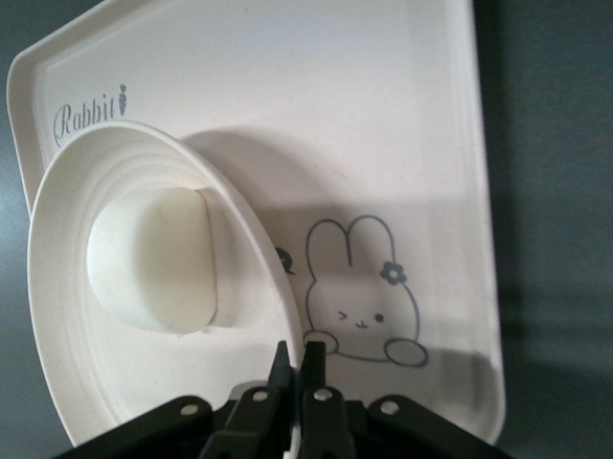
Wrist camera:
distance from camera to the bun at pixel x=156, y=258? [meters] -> 0.15m
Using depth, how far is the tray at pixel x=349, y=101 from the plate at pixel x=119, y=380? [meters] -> 0.19m
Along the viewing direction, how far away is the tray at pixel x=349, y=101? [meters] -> 0.16m
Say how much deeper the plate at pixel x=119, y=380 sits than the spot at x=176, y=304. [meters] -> 0.07m
